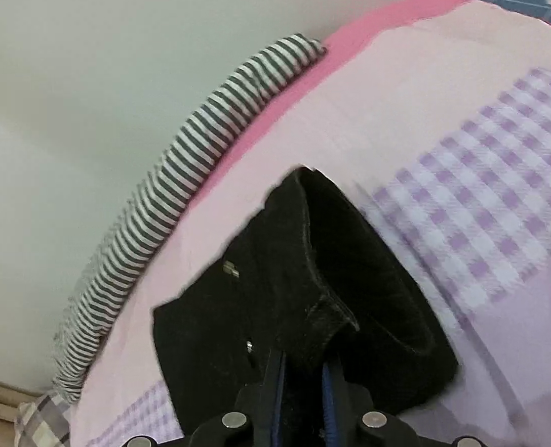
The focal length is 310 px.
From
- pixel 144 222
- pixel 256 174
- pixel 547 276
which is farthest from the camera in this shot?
pixel 144 222

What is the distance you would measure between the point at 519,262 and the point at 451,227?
5.3 centimetres

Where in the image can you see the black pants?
(307, 291)

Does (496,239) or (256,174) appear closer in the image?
(496,239)

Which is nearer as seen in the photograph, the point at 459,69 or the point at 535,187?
the point at 535,187

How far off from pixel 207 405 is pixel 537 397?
22.8 cm

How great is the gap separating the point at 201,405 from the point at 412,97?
1.107ft

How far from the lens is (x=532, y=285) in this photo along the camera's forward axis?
0.421 ft

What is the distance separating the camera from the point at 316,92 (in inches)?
15.56

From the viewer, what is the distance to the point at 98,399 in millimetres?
493

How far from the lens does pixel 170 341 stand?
0.292 meters

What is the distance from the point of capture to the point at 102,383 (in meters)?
0.505

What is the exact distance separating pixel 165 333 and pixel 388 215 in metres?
0.249

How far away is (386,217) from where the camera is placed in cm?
22.5

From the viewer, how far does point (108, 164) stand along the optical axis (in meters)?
0.565

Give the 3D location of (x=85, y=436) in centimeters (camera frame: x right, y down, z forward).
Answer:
(-45.0, 44.5, 48.5)

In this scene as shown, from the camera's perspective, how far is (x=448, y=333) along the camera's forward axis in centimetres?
15.2

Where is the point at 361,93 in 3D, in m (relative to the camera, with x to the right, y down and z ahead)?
(0.093, -0.152, 0.327)
